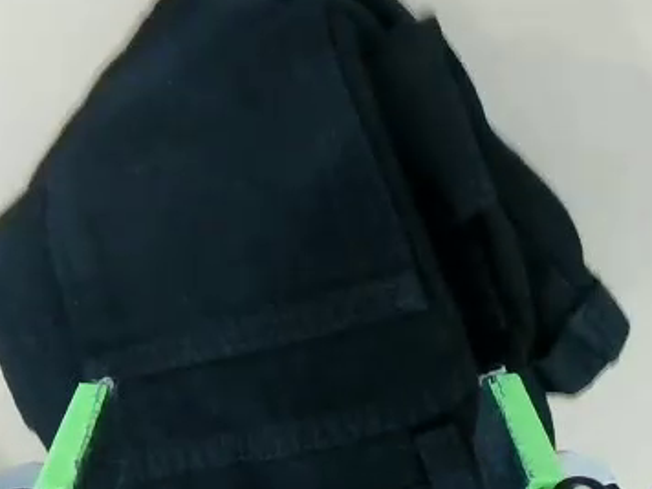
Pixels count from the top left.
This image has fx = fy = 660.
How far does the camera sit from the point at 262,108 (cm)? ~18.8 cm.
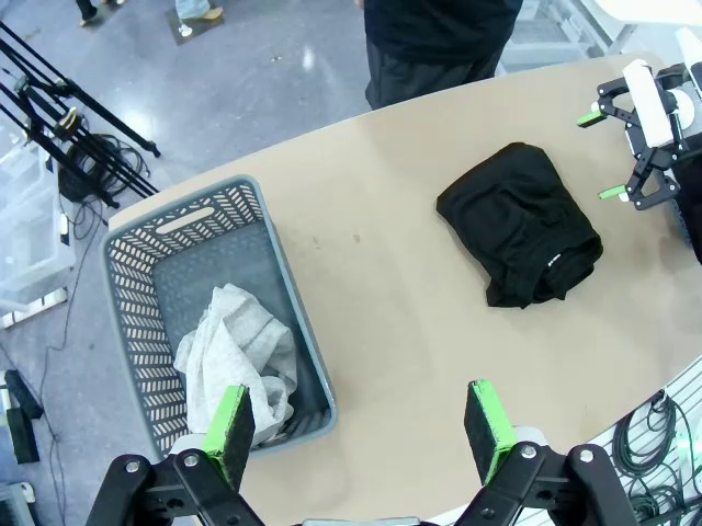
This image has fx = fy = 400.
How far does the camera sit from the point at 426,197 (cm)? ~55.9 cm.
